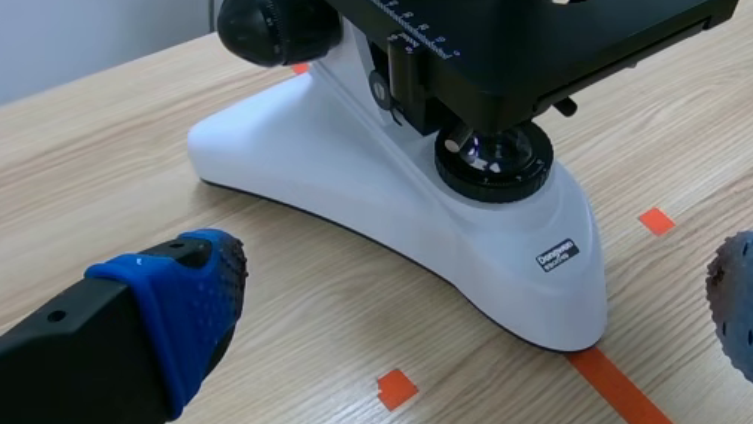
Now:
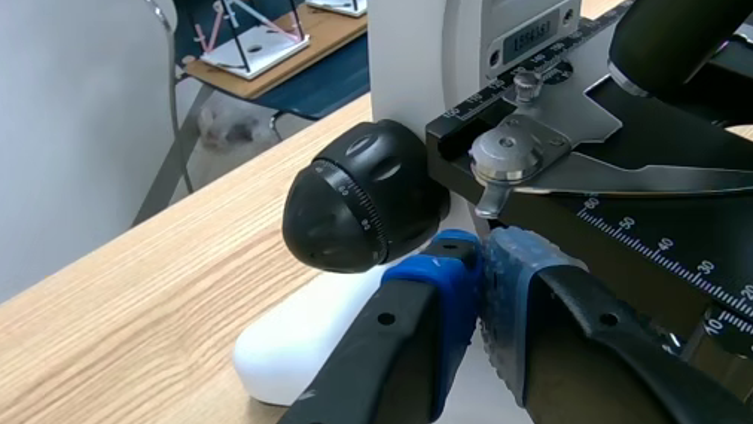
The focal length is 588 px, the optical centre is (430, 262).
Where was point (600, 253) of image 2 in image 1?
[362, 10]
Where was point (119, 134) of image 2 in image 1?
[159, 22]
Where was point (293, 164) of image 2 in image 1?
hidden
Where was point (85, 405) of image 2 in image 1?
[78, 170]
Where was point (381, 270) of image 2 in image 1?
[304, 90]
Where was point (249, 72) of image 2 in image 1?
out of view
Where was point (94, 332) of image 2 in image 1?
[93, 125]
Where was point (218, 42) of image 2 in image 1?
out of view
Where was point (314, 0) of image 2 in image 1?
out of view
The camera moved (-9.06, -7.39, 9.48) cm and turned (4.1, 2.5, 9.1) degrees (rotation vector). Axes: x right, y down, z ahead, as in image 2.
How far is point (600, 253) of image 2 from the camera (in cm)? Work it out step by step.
Same point in image 1: (362, 10)
Lens distortion: small
With the camera's turn undone = (362, 10) rotated by (-4.1, -2.5, -9.1) degrees = (303, 72)
Shift in x = 303 - 600 = -297 px
Pixels from centre = 303 - 430 = -127 px
Depth = (focal length × move right - pixels from centre × move ahead) / shift = (588 × (-9.06) - (-127) × 9.48) / (-297) = (-5327.28 - (-1203.96)) / (-297) = -4123.32 / (-297) = 13.9 cm
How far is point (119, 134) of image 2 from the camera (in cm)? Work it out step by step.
Same point in image 1: (159, 22)
Lens distortion: small
With the camera's turn undone = (159, 22) rotated by (-4.1, -2.5, -9.1) degrees = (103, 112)
Shift in y = 112 - 134 = -22 px
Pixels from centre = 112 - 262 = -150 px
Depth = (focal length × move down - pixels from centre × move ahead) / shift = (588 × (-7.39) - (-150) × 9.48) / (-22) = (-4345.32 - (-1422)) / (-22) = -2923.32 / (-22) = 132.9 cm
